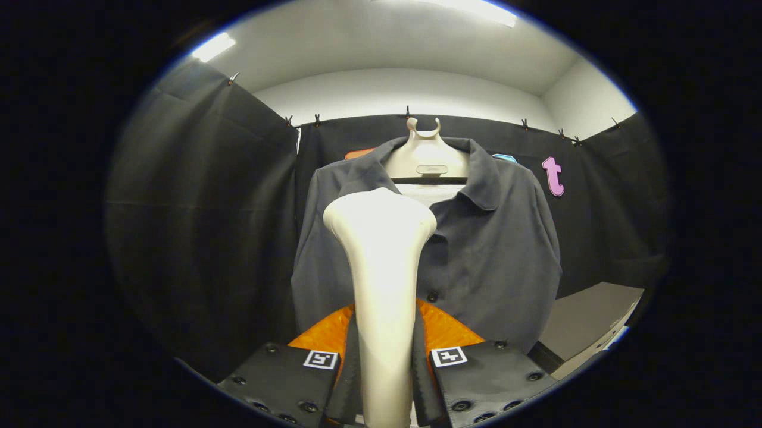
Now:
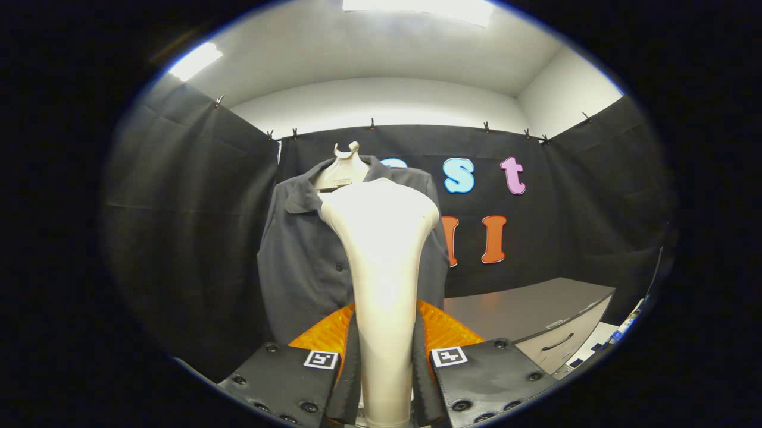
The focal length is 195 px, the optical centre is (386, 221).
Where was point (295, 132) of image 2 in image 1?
[318, 118]
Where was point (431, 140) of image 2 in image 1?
[473, 133]
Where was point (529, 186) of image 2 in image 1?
[567, 188]
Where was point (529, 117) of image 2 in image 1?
[556, 118]
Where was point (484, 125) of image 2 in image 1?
[523, 122]
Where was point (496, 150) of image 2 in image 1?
[536, 149]
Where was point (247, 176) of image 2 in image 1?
[263, 165]
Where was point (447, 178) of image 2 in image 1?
hidden
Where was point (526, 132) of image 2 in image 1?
[561, 132]
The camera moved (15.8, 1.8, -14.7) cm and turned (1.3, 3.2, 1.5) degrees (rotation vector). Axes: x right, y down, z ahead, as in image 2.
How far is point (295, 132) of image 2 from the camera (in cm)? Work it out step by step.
Match in image 1: (318, 118)
Lens distortion: too large to triangulate
Estimated depth: about 132.6 cm
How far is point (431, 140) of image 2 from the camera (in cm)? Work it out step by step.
Match in image 1: (473, 133)
Lens distortion: too large to triangulate
Estimated depth: about 120.8 cm
